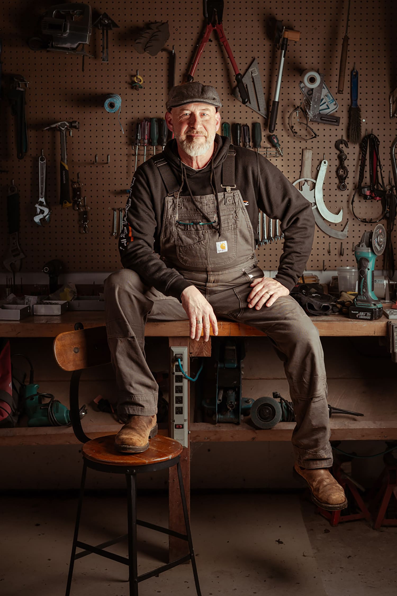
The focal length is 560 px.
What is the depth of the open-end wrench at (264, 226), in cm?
294.3
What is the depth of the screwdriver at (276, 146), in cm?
292.0
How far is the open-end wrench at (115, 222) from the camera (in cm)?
298.6
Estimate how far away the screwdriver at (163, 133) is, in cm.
288.7
